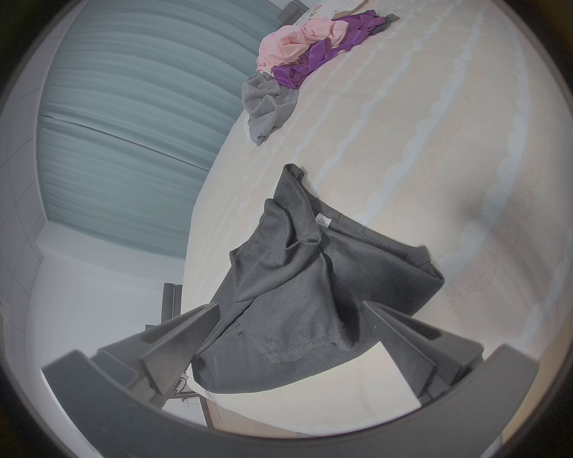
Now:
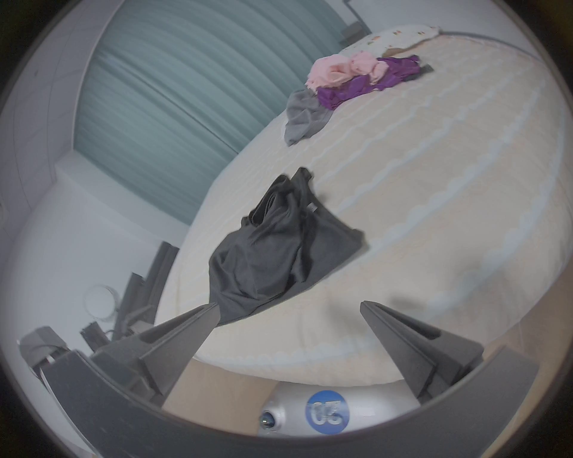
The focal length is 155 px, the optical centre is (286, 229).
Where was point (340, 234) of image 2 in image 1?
[397, 263]
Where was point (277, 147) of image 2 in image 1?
[246, 150]
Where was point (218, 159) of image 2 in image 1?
[193, 184]
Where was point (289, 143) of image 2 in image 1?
[259, 141]
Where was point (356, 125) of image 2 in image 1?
[337, 92]
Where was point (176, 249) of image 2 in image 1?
[180, 286]
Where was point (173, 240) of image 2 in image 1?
[175, 279]
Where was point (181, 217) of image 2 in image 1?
[175, 253]
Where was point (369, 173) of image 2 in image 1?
[393, 146]
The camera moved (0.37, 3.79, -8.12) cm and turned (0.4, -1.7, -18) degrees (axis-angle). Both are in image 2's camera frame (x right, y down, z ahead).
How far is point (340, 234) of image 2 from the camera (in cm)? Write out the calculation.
Same point in image 1: (397, 263)
Lens distortion: too large to triangulate
Depth ≈ 16.3 cm
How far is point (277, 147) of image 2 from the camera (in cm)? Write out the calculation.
Same point in image 1: (246, 150)
Lens distortion: too large to triangulate
Depth ≈ 53.1 cm
